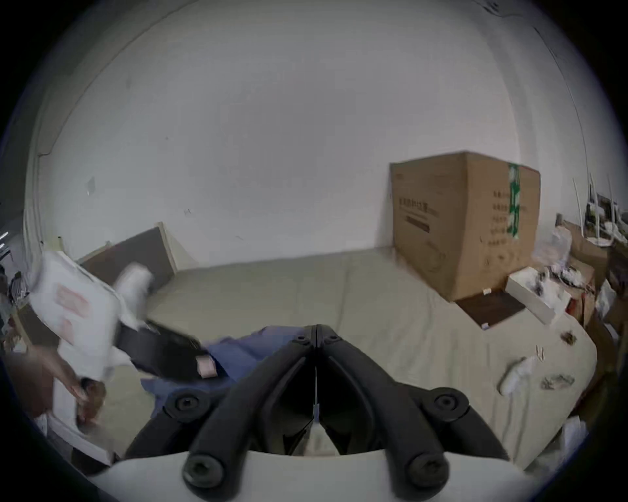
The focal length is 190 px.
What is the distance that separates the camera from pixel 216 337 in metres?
0.503

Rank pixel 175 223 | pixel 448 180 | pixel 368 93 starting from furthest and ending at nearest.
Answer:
pixel 175 223 → pixel 368 93 → pixel 448 180

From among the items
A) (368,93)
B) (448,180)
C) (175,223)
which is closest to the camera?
(448,180)

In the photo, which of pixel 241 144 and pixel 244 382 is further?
pixel 241 144

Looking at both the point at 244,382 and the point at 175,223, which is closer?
the point at 244,382

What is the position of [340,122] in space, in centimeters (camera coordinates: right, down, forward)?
(14.2, -68.7, 83.0)

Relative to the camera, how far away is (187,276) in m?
0.988

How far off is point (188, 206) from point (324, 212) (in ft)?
2.789

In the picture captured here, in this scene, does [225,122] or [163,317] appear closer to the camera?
[163,317]

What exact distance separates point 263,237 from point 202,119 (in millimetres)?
841

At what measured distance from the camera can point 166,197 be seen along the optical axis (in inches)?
37.56

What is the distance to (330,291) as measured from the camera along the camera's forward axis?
69.6cm

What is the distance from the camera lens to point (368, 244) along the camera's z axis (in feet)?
3.533

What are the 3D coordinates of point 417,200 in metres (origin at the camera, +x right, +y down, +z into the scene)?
(0.440, -0.214, 0.691)

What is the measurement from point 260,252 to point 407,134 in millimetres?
1117

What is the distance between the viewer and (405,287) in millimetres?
642

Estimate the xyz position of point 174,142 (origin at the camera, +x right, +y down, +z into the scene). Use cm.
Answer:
(-88.5, -69.1, 82.7)

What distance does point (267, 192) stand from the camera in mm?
970

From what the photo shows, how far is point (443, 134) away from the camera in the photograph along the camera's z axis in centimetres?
81.5

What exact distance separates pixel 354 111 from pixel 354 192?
46.6 cm

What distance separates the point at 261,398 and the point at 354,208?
1025 mm

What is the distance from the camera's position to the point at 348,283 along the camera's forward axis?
2.402 ft

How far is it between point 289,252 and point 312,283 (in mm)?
373
